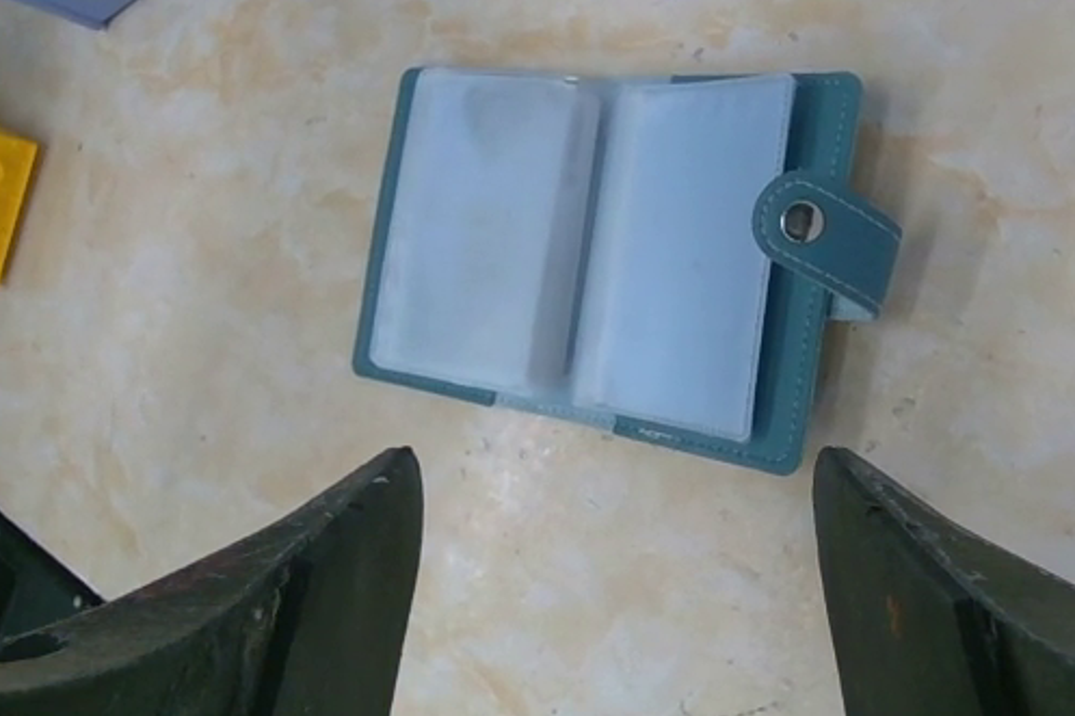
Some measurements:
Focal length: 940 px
How wide is the teal folding card holder, so I know how far to open the claw (cm)? Answer: 10.0 centimetres.
Looking at this photo, what's the depth of the teal folding card holder (cm)? Answer: 26.5 centimetres.
